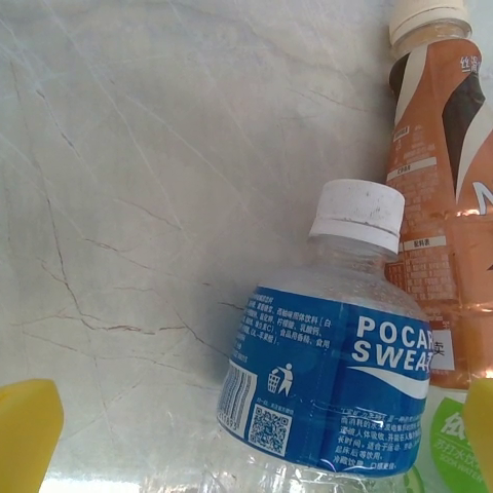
In the left-right direction, how far is the brown-labelled bottle near (x=460, y=227) from the fingers?
Right by 7.2 centimeters.

What's the vertical misalignment between the gripper heading and the brown-labelled bottle near (x=460, y=227), seen in the wrist cam?
Up by 1.6 centimeters.

Along the approach axis only, how far from the fingertips to the brown-labelled bottle near (x=460, y=227)?
Approx. 6.5 centimeters.

